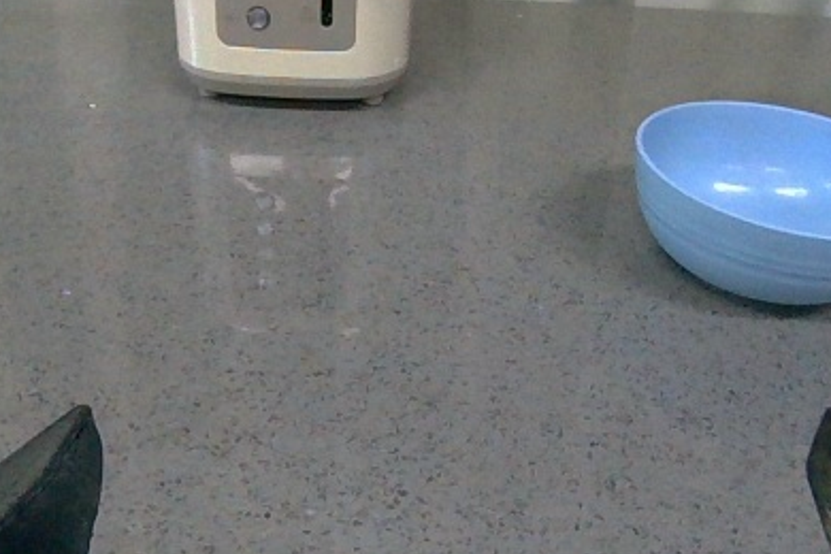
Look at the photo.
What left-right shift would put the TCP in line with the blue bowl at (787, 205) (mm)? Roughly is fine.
205 millimetres right

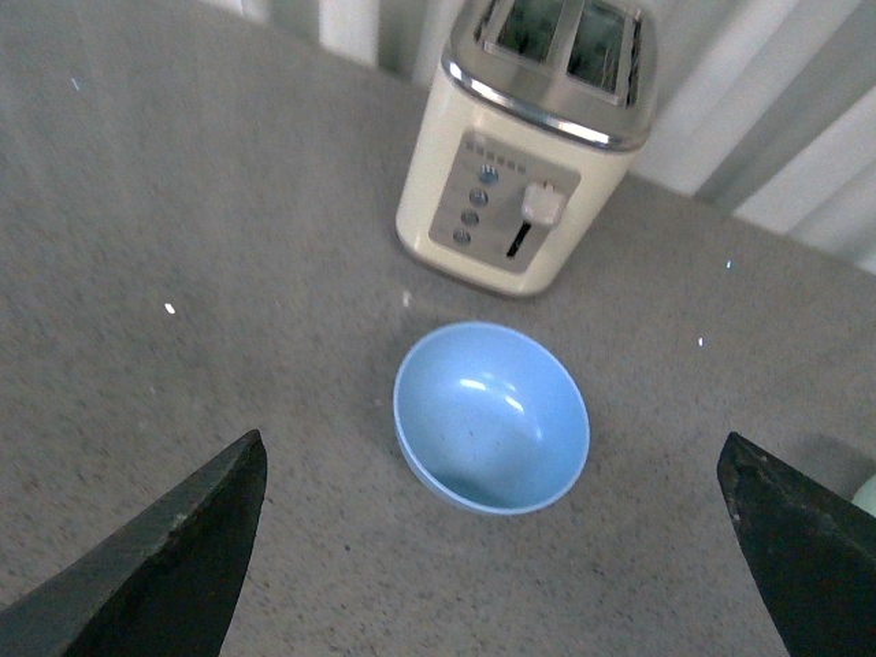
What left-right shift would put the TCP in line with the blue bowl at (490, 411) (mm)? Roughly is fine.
32 millimetres right

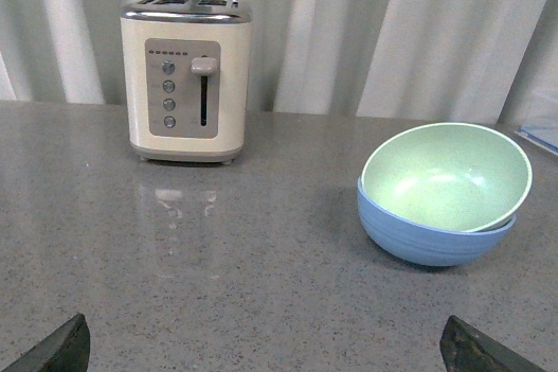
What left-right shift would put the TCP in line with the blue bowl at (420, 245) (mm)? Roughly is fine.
157 millimetres right

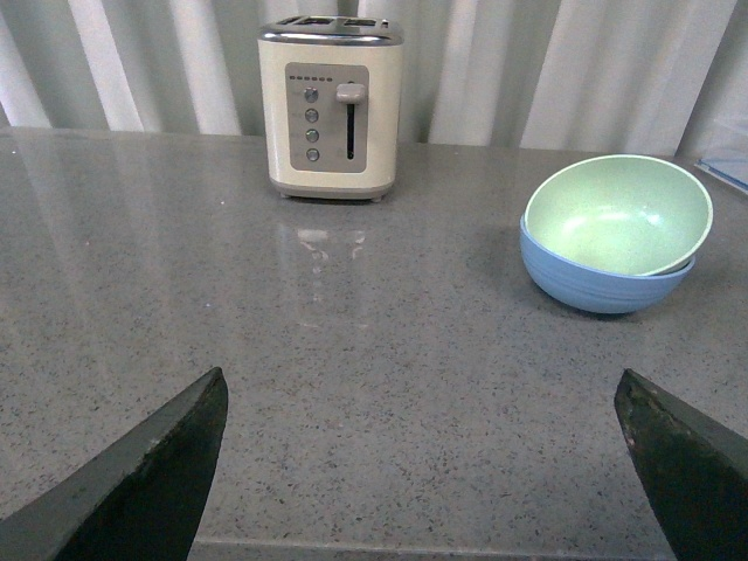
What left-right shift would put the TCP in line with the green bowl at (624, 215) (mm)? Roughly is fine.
217 millimetres right

